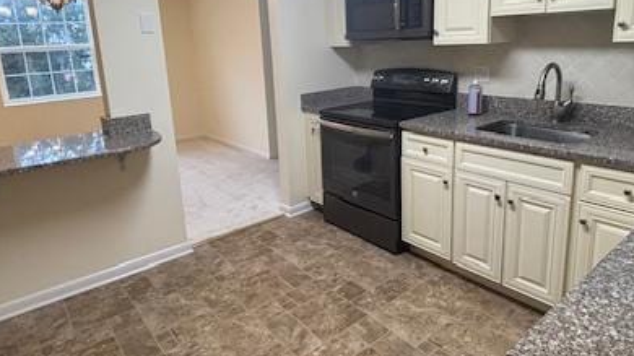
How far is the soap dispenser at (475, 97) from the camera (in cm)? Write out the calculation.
Endpoints: (474, 79), (474, 115)
Actual span ≈ 23.5 cm
Span in the image = 115 - 79 = 36 px
Focal length ≈ 420 px
Distance = focal length × actual span / span in the image = 420 × 23.5 / 36 = 274.2 cm
